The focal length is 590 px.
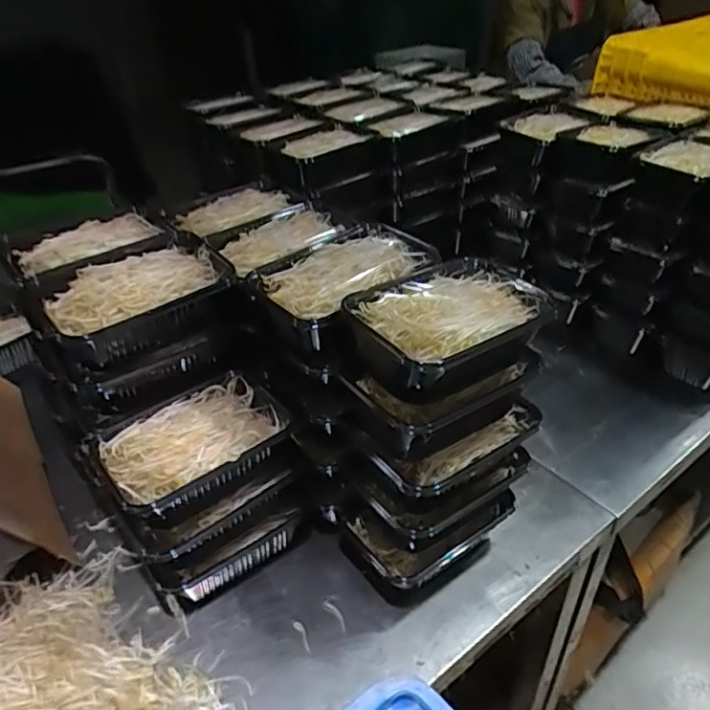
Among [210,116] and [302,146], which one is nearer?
[302,146]

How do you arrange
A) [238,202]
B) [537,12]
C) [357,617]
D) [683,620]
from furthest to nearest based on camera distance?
1. [537,12]
2. [683,620]
3. [238,202]
4. [357,617]

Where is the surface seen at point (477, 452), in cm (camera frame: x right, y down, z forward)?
(11.9, 9.4, 57.6)

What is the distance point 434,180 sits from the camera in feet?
3.812

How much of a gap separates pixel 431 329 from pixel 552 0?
1640mm

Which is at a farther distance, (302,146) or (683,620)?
(683,620)

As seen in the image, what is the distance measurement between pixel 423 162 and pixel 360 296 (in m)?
0.687

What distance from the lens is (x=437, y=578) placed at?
659 millimetres

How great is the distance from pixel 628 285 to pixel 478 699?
0.779m

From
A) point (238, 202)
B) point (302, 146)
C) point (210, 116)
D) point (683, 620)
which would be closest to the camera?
point (238, 202)

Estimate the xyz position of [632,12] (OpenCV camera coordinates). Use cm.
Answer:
(85.9, -106.1, 183.6)

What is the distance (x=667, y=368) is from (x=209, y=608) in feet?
2.476

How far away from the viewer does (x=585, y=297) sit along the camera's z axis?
1035 mm

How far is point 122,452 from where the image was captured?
572mm

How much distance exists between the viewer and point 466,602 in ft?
2.103

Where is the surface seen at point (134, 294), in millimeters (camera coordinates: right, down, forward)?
(-210, -58, 564)

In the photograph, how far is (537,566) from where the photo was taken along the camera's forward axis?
67.3cm

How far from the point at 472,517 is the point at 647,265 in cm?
52.9

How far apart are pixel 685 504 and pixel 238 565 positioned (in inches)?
38.40

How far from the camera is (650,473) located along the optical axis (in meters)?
0.782

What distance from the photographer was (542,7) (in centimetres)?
171.2

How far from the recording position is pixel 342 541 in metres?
0.703

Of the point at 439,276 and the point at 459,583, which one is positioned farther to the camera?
the point at 459,583
